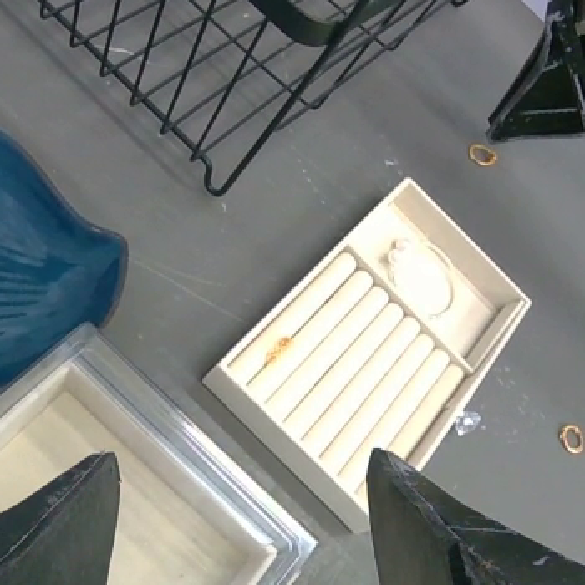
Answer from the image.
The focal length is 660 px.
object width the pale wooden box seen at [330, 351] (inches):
5.3
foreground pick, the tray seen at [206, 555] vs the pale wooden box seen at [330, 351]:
tray
